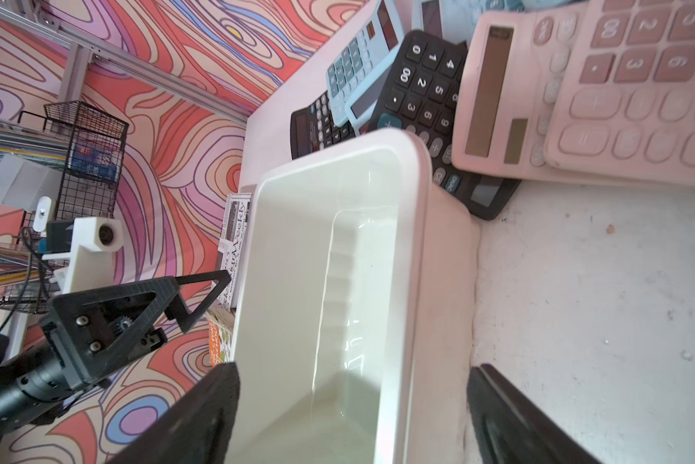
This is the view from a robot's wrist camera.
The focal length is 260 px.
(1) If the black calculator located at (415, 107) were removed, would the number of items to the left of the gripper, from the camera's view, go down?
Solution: no
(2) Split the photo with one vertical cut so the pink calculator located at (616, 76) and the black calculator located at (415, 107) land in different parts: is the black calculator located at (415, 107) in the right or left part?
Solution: left
